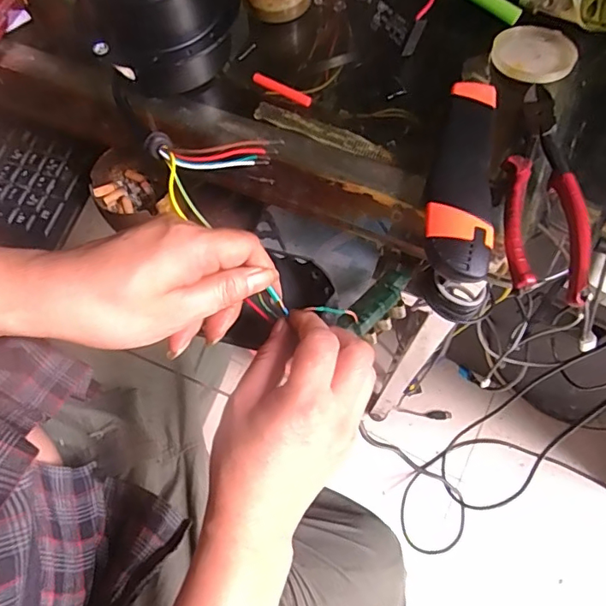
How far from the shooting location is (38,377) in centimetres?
44.8

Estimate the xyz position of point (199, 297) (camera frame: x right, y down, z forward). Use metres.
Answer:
(-0.062, -0.003, 0.302)

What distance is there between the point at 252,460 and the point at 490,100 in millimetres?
276

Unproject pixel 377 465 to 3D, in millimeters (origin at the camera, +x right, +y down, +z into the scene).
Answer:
(158, 342, 1062)

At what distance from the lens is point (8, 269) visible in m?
0.285

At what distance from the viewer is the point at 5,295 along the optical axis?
27.8cm

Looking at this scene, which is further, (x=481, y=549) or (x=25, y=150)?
(x=481, y=549)

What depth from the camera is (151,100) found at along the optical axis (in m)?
0.365

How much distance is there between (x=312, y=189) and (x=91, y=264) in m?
0.144

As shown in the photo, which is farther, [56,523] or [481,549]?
[481,549]

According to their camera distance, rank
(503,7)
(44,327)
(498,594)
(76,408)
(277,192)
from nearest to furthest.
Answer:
1. (44,327)
2. (277,192)
3. (503,7)
4. (76,408)
5. (498,594)

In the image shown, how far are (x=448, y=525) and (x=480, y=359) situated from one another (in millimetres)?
390

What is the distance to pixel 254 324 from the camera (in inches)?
15.51

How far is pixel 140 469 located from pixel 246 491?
7.77 inches

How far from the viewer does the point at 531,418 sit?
3.539ft

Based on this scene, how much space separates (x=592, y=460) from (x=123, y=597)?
1.032 m

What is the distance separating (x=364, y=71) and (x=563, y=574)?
3.415 feet

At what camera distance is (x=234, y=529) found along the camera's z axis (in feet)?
0.980

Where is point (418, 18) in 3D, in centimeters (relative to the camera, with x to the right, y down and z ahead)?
(7.9, -19.5, 34.5)

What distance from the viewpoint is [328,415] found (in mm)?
305

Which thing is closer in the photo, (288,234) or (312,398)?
(312,398)

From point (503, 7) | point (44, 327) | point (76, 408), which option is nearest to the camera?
point (44, 327)

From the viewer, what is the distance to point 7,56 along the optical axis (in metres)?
0.386
